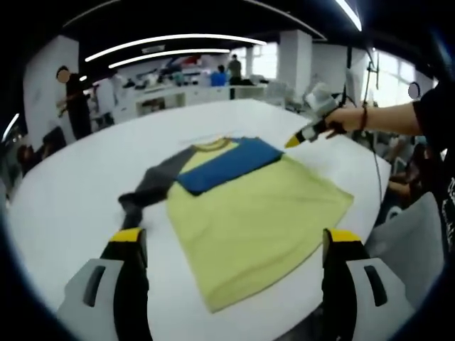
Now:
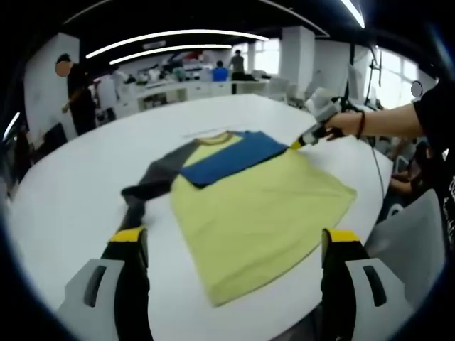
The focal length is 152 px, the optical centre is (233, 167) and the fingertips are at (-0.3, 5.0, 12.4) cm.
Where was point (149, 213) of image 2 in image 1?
[146, 220]
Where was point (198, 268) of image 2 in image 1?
[195, 274]
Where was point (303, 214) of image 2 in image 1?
[300, 220]
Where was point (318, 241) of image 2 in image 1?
[317, 244]
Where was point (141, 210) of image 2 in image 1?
[138, 217]
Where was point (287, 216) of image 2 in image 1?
[284, 222]
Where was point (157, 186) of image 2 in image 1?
[154, 193]
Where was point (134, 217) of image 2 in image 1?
[131, 224]
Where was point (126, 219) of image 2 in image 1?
[124, 226]
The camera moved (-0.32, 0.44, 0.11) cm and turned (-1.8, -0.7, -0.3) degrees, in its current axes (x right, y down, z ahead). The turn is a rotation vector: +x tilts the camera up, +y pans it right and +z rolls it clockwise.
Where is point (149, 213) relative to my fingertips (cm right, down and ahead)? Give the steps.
In image 1: (146, 220)
Lens distortion: too large to triangulate
Depth by eye ≈ 25.0 cm
Right of the camera ≈ -16.0 cm
Down from the camera ≈ 8.9 cm
From the fingertips = (right, down, depth) - fingertips = (-16.0, 8.9, 25.0) - (-0.3, 5.0, 12.4) = (-15.7, 3.9, 12.6) cm
If I closed now, would that point be between the fingertips? no
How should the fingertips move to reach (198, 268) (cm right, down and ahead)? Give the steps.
In image 1: (195, 274)
Lens distortion: too large to triangulate
Depth by eye ≈ 17.6 cm
Right of the camera ≈ -4.9 cm
Down from the camera ≈ 14.3 cm
From the fingertips = (right, down, depth) - fingertips = (-4.9, 14.3, 17.6) - (-0.3, 5.0, 12.4) = (-4.6, 9.3, 5.2) cm
If I closed now, would that point be between the fingertips? no
